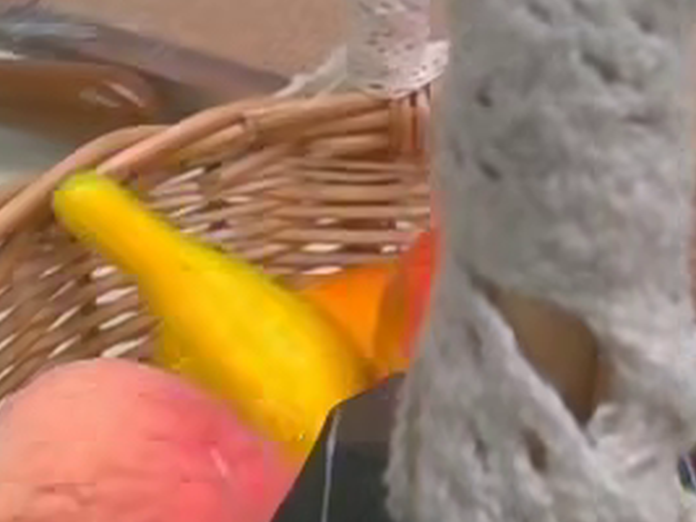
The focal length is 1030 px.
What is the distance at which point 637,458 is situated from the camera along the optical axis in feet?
0.19

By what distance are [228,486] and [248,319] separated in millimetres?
53

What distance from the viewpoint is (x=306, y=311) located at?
209 mm

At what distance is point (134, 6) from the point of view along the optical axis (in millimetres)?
393

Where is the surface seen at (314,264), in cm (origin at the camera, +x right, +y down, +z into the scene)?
(-0.8, 0.1, 24.8)

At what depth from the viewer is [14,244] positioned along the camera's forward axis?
0.21 metres

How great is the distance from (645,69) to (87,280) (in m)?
0.19

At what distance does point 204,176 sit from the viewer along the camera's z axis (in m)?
0.24

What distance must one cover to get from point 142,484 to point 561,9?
0.11 m

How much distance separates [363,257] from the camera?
247mm

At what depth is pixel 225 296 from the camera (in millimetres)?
203

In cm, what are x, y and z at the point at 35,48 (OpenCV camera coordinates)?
(-11.6, -7.9, 39.6)

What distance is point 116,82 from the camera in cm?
34.7

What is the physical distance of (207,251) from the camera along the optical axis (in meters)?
0.21

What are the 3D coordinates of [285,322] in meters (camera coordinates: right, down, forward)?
(-0.012, 0.012, 0.203)

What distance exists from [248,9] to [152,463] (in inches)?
10.30
